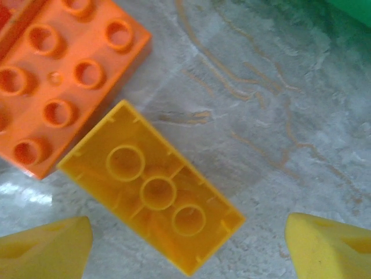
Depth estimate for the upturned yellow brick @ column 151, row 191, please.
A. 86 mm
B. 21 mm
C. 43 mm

A

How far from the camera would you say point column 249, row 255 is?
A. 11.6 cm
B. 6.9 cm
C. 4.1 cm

A

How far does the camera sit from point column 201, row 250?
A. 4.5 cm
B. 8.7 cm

B

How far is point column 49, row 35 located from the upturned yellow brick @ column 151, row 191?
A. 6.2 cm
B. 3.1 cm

A

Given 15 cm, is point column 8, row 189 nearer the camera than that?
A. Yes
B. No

A

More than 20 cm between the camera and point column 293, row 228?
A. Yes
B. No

B

